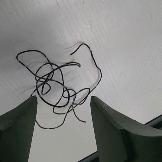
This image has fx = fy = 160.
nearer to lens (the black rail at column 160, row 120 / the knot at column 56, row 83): the knot
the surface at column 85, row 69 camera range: 20 cm
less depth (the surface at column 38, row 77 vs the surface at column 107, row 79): the surface at column 38, row 77
